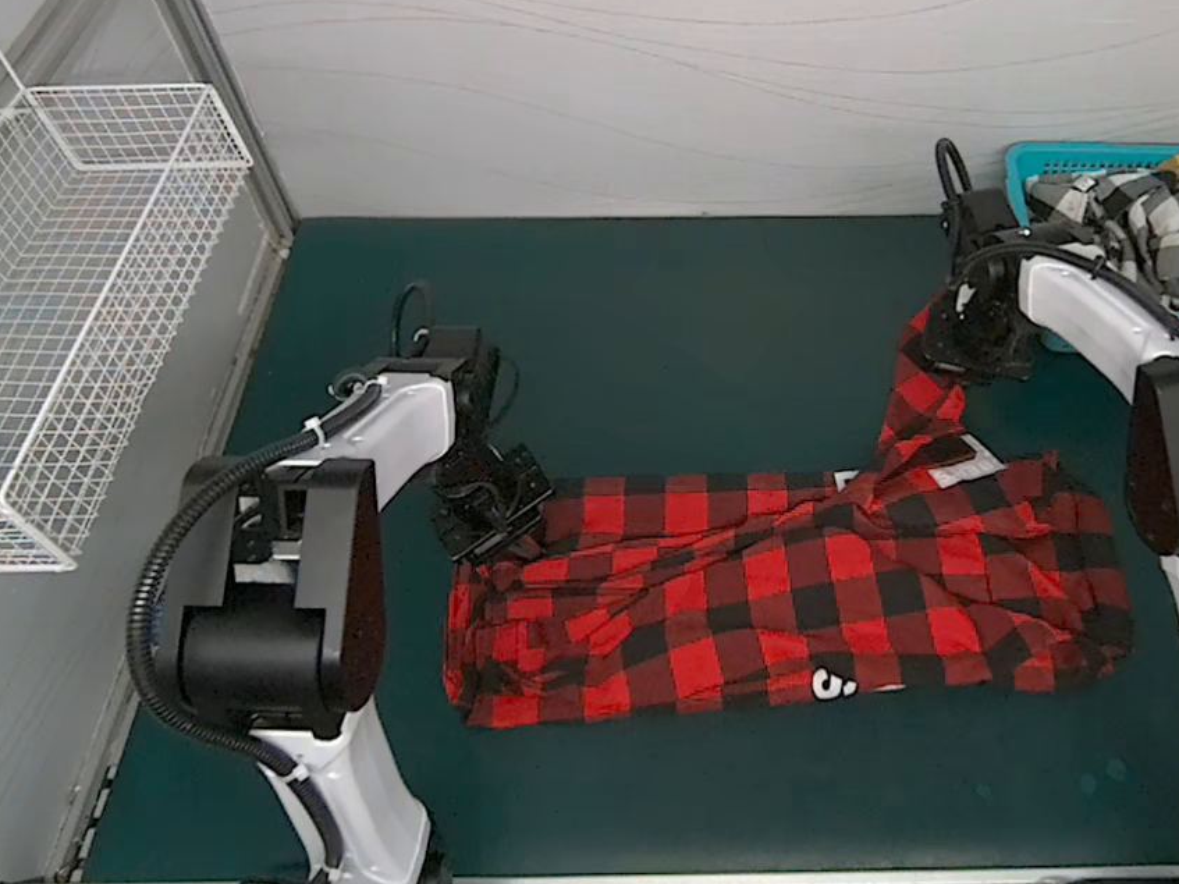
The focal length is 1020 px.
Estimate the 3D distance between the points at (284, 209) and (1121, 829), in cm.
110.2
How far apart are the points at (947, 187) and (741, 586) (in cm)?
40.8
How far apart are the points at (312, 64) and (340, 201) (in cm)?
20.4
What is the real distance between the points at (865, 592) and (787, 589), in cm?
6.9
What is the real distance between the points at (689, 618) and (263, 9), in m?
0.755
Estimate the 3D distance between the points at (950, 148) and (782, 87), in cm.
24.3
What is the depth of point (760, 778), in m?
0.841
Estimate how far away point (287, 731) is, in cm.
52.6
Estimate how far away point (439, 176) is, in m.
1.243
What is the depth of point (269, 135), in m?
1.184
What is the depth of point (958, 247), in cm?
91.5
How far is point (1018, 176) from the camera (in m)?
1.158
